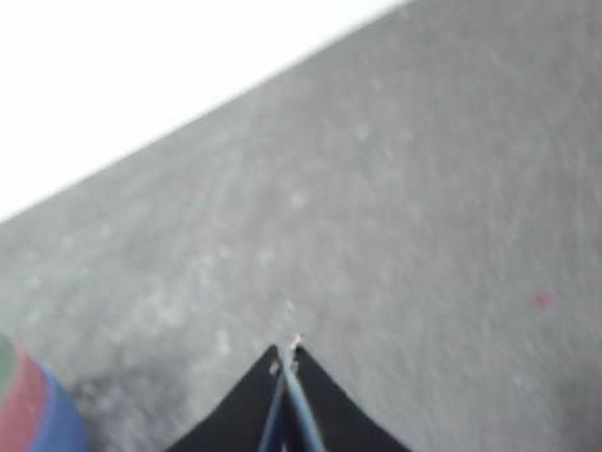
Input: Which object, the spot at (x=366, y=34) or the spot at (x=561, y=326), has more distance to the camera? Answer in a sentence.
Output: Ranking the spot at (x=366, y=34) and the spot at (x=561, y=326) by depth, the farther comes out as the spot at (x=366, y=34).
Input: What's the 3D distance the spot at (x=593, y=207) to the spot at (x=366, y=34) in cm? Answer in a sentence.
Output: Going straight from the spot at (x=593, y=207) to the spot at (x=366, y=34) covers 45.8 cm.
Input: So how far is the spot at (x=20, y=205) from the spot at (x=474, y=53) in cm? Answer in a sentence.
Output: Between the spot at (x=20, y=205) and the spot at (x=474, y=53), the distance is 73.8 cm.
